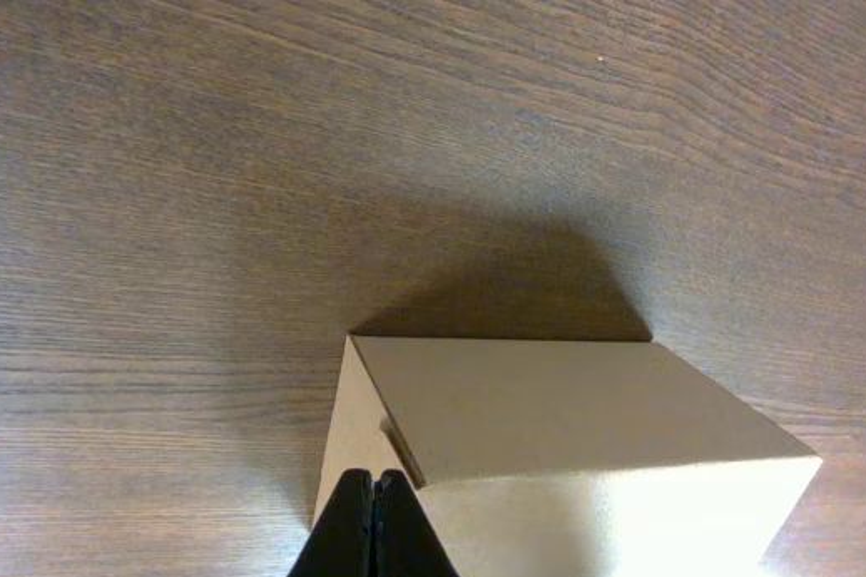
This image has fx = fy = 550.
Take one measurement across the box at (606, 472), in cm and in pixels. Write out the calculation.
Real size: about 22.4 cm
Endpoints: (322, 465), (810, 477)
Size in pixels = sqrt((810 - 322)^2 + (477 - 465)^2) = 488 px
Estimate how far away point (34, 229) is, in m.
0.202
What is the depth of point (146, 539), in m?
0.279
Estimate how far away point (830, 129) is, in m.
0.293
